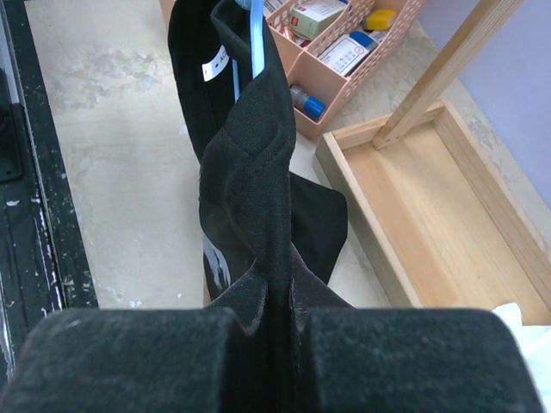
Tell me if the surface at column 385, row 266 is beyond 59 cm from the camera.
No.

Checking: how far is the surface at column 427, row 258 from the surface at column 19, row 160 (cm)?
60.5 cm.

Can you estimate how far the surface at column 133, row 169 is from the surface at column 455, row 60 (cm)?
44.7 cm.

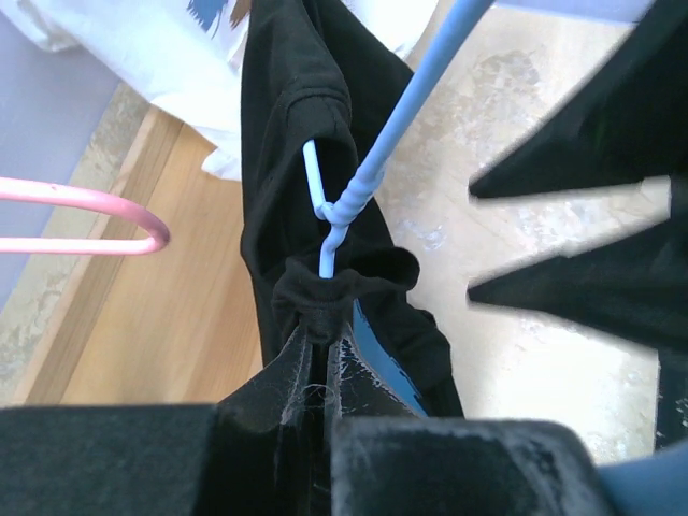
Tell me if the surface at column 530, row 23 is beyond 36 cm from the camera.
Yes.

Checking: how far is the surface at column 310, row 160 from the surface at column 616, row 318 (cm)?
11.4 cm.

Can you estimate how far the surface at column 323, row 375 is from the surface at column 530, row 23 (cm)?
62.0 cm.

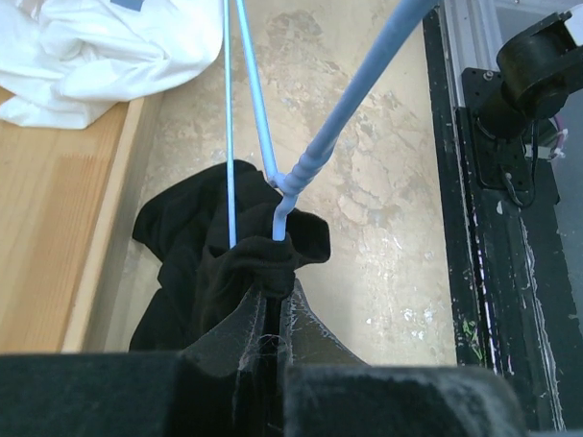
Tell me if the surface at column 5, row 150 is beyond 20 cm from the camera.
Yes.

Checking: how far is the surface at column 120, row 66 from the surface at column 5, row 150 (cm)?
16.0 cm.

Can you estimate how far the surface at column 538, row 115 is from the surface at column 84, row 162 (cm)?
52.2 cm.

